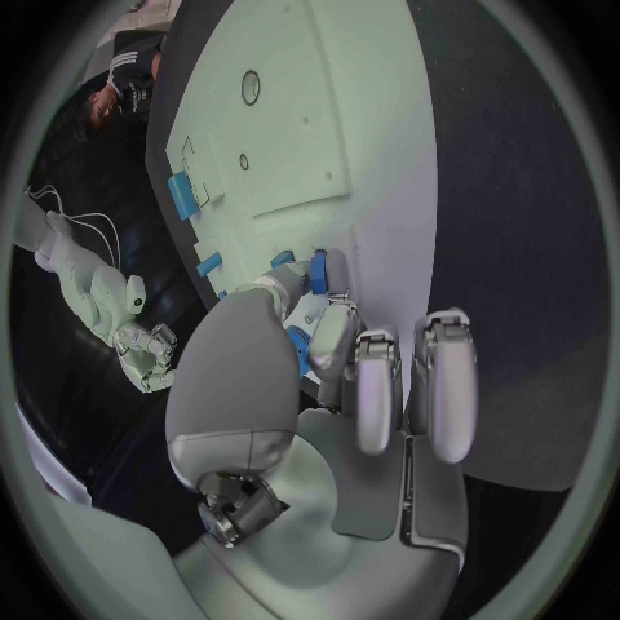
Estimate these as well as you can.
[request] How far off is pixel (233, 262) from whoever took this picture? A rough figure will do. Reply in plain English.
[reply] 239 millimetres from the camera.
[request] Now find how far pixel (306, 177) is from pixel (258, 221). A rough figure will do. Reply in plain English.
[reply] My estimate is 78 millimetres.
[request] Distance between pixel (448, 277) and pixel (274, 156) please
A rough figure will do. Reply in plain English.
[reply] Around 135 millimetres.
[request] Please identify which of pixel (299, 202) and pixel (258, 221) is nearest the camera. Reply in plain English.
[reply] The closer one is pixel (299, 202).
